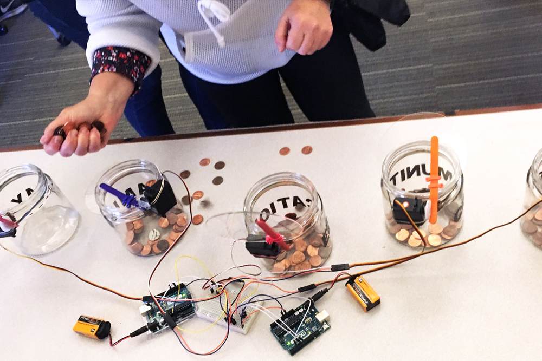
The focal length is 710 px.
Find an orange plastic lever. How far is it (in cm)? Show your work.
Pixel: (434, 179)
Edges: (433, 223), (434, 136)
Size in pixels = sqrt((434 - 433)^2 + (223 - 136)^2) = 87 px
Physical size ≈ 10.9 cm
Distance from the camera = focal length * physical size / size in pixels = 710 * 10.9 / 87 = 89.0 cm
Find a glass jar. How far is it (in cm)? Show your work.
Pixel: (417, 195)
Edges: (413, 142), (430, 245)
Size in pixels = sqrt((430 - 413)^2 + (245 - 142)^2) = 104 px
Physical size ≈ 14.2 cm
Distance from the camera = focal length * physical size / size in pixels = 710 * 14.2 / 104 = 96.9 cm
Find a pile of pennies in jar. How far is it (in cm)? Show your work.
Pixel: (155, 231)
Edges: (128, 247), (186, 215)
Size in pixels = sqrt((186 - 128)^2 + (247 - 215)^2) = 66 px
Physical size ≈ 9.9 cm
Distance from the camera = focal length * physical size / size in pixels = 710 * 9.9 / 66 = 106.5 cm
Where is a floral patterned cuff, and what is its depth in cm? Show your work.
Pixel: (121, 64)
Edges: (94, 58), (148, 68)
Size in pixels = sqrt((148 - 94)^2 + (68 - 58)^2) = 55 px
Physical size ≈ 8.5 cm
Distance from the camera = focal length * physical size / size in pixels = 710 * 8.5 / 55 = 109.7 cm
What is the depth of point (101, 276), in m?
1.027
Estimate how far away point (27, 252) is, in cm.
108.5
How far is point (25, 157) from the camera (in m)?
1.239
